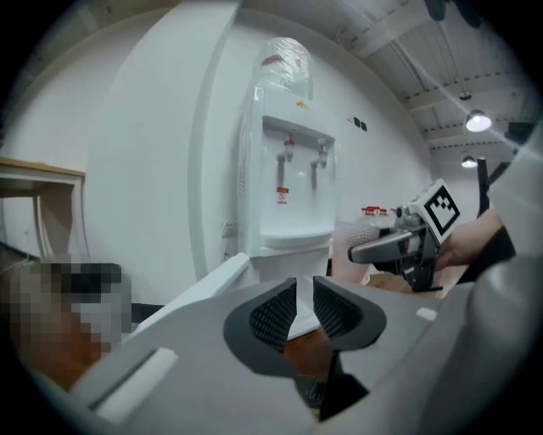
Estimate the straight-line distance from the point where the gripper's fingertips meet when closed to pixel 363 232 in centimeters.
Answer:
14.2

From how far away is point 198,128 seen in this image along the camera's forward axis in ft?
1.609

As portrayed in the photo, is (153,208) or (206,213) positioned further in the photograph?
(206,213)

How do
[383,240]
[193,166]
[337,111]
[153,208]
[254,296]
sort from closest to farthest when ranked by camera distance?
[254,296] → [383,240] → [153,208] → [193,166] → [337,111]

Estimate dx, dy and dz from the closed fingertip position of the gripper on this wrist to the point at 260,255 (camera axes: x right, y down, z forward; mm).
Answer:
(-37, 46, 204)

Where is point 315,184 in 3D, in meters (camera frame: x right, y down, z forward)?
(0.137, -0.100, 0.391)

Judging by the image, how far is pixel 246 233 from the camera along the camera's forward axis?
1.025 ft

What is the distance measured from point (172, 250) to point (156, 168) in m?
0.311

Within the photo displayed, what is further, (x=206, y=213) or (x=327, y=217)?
(x=206, y=213)

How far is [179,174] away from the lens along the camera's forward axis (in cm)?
39.3

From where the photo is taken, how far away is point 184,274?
42.6 cm

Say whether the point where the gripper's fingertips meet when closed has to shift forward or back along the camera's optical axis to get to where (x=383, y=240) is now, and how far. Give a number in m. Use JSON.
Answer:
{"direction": "forward", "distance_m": 0.028}

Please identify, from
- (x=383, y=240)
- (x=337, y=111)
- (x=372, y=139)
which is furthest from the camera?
(x=372, y=139)

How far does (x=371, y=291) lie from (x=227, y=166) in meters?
0.772

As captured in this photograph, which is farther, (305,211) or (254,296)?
(305,211)

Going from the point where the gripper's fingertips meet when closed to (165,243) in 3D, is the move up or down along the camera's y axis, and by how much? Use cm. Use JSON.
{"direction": "down", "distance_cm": 5.0}

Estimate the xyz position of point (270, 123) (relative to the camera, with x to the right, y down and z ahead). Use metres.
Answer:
(-0.006, -0.251, 0.303)

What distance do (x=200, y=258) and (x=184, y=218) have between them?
9.89 inches

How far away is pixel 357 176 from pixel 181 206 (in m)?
1.342

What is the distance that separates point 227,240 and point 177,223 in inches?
13.17

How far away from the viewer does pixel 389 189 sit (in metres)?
1.261

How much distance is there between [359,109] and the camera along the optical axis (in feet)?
3.361

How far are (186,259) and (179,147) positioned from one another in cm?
42.5

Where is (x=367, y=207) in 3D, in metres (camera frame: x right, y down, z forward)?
(0.782, -0.068, 0.907)

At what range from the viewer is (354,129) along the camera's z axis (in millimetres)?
1008

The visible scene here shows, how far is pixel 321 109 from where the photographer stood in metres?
0.337

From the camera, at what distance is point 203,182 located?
645 millimetres
